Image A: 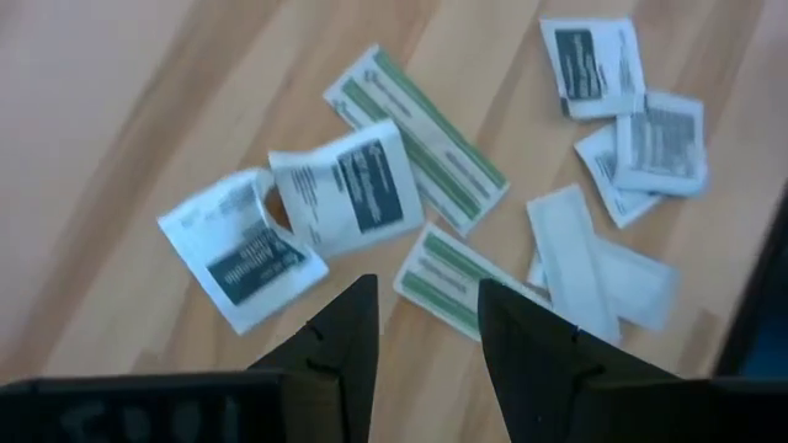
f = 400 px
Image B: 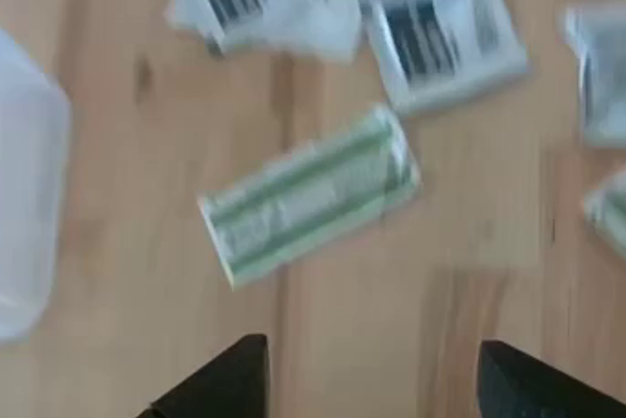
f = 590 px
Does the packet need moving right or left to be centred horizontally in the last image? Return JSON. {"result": "left"}
